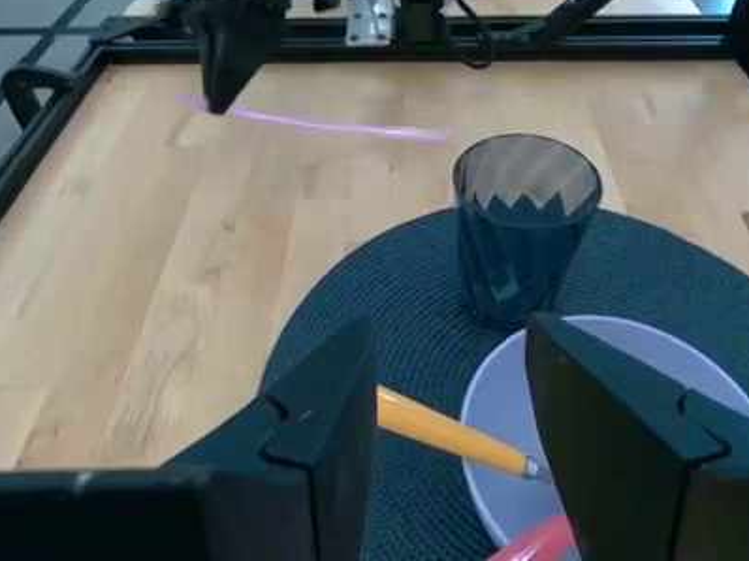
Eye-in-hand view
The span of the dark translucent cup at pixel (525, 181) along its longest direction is 11.9 cm.
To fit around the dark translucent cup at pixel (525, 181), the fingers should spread 7.4 cm.
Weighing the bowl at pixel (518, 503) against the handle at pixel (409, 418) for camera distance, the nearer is the handle.
